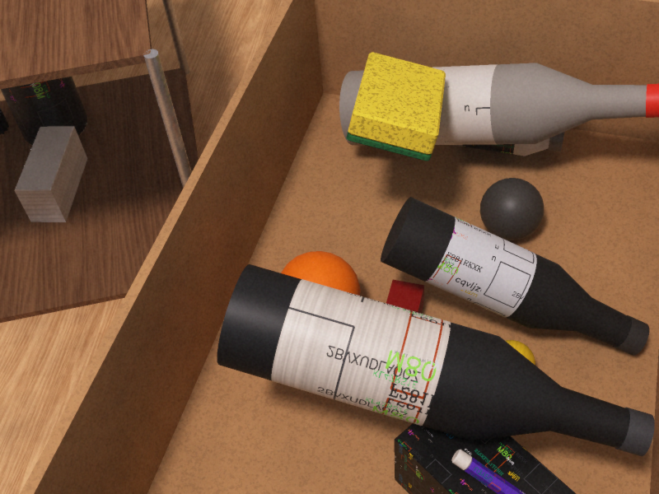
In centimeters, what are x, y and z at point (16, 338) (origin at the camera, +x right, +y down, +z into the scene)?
(-29.3, 8.6, 78.5)

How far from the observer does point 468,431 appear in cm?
56.8

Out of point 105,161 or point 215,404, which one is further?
point 105,161

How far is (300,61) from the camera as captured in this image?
0.862 meters

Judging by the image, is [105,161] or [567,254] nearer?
[567,254]

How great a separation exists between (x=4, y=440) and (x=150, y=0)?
633 millimetres

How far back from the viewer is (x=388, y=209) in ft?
2.791

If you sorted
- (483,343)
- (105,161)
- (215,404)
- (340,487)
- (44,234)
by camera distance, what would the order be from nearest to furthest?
(483,343) → (340,487) → (215,404) → (44,234) → (105,161)

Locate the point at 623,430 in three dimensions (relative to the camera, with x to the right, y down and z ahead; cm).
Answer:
(20.1, 12.5, 57.1)

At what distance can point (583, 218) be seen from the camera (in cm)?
82.6

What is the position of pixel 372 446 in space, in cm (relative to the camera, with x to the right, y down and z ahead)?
(3.6, 16.4, 69.0)

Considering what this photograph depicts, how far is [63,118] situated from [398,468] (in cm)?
53.1

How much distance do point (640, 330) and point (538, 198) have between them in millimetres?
154

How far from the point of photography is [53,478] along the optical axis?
0.525m

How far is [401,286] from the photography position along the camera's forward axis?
75.4 cm

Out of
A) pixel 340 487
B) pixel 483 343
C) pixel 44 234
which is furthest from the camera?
pixel 44 234

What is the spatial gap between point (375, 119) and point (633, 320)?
10.92 inches

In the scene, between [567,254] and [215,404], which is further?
[567,254]

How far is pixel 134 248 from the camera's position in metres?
0.836

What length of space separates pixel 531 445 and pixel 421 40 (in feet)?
1.404

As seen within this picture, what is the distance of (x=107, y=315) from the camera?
795 millimetres

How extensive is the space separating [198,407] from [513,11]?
1.568 ft

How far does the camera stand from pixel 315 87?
932 millimetres
